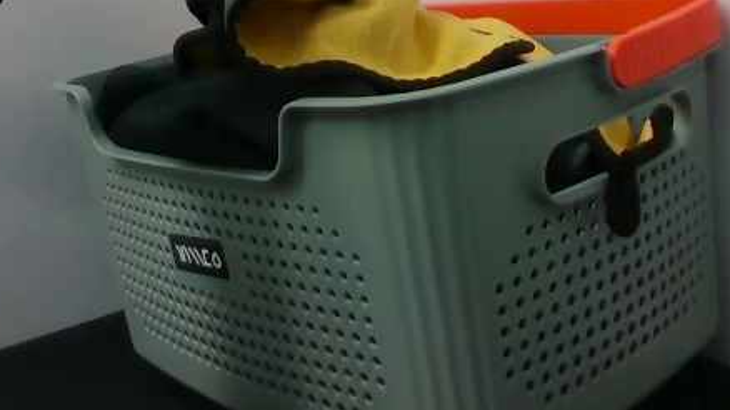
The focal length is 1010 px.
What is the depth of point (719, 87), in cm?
57.1
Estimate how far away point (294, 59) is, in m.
0.467
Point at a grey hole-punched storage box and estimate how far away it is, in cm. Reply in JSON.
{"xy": [434, 319], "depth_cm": 43.4}
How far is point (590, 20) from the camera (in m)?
0.613
